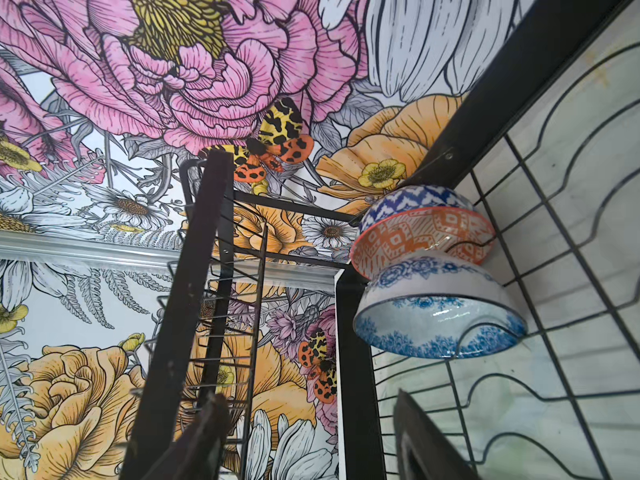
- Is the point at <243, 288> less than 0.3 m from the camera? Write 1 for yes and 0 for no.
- 0
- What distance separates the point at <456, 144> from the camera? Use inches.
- 9.0 in from the camera.
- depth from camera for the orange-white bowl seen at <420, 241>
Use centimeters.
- 20.3 cm or so.
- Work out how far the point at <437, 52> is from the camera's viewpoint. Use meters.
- Looks like 0.253 m.
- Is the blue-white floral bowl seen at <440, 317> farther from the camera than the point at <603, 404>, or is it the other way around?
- The blue-white floral bowl seen at <440, 317>.
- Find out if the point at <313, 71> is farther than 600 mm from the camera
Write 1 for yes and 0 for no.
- 0
